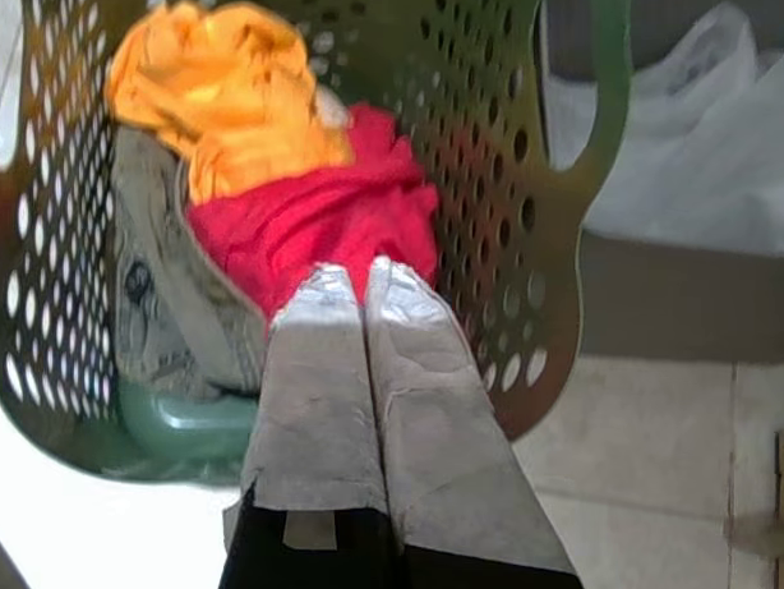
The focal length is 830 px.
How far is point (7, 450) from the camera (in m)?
0.646
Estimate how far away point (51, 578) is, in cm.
60.0
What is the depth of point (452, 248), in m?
0.550
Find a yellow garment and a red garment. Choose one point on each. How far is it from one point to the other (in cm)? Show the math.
Yellow garment: at (212, 82), depth ≈ 60.4 cm
Red garment: at (347, 214), depth ≈ 54.2 cm
Difference in the image plane ≈ 14.1 cm
Depth difference = 60.4 - 54.2 = 6.2 cm
Distance = sqrt(difference in the image plane^2 + depth difference^2) = sqrt(14.1^2 + 6.2^2) = 15.4 cm
